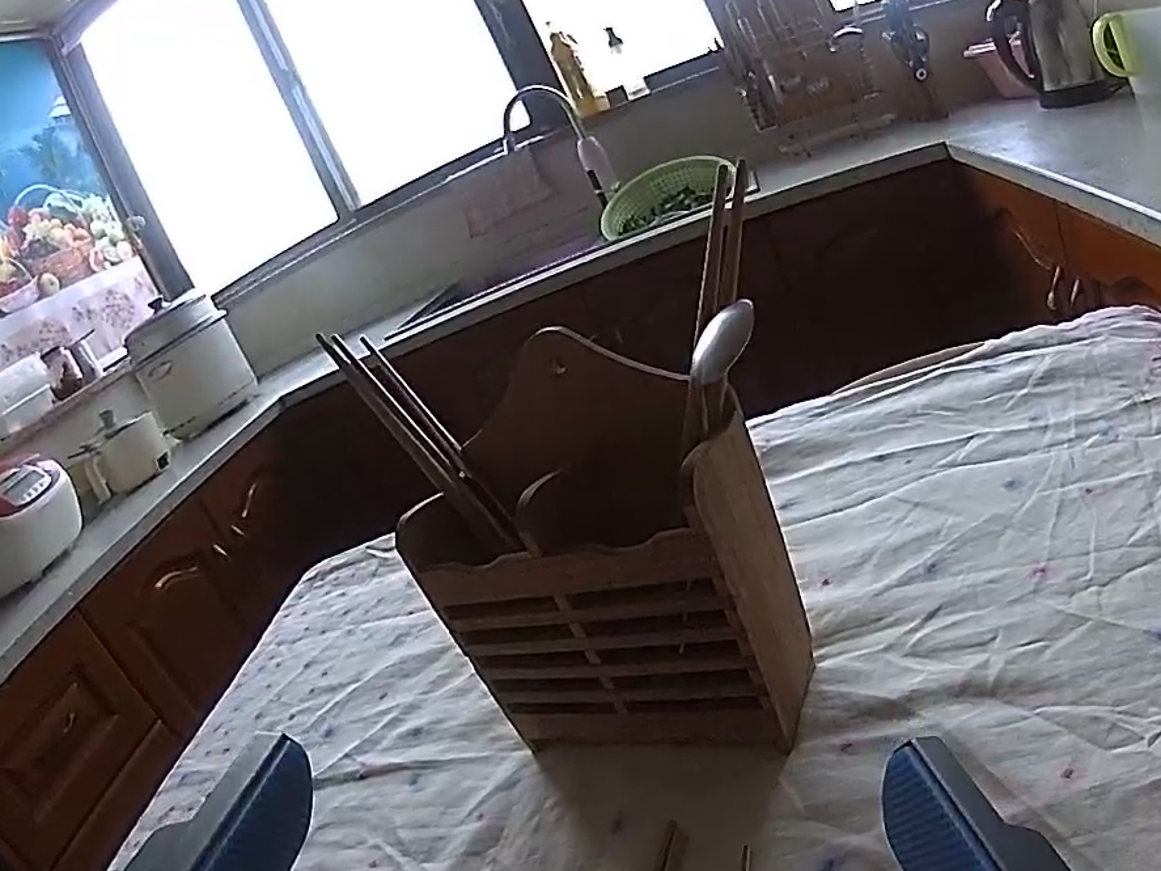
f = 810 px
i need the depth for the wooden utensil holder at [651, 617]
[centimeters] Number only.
32.3

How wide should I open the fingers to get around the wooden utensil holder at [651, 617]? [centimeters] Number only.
17.1

